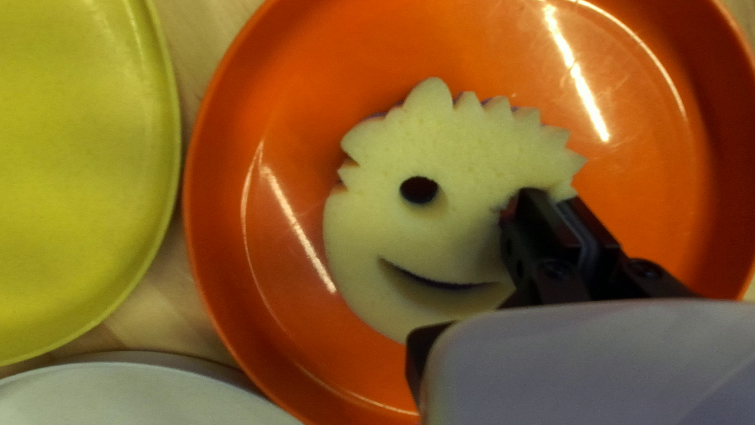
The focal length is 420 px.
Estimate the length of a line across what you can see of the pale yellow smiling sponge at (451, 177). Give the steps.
True size ≈ 10.0 cm
Edge pixels: (361, 317), (504, 97)
Size in pixels = √((504 − 361)² + (317 − 97)²) = 262 px
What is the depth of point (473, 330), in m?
0.076
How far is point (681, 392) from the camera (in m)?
0.062
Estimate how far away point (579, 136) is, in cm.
18.8
